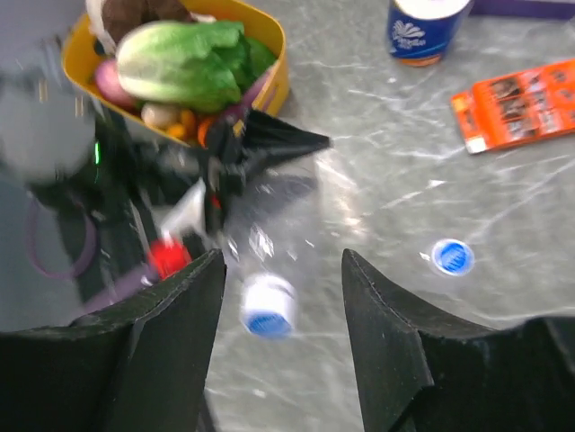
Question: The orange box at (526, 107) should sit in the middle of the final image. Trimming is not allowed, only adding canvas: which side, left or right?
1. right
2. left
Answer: 1

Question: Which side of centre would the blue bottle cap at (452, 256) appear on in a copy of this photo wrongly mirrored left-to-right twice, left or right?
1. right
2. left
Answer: 1

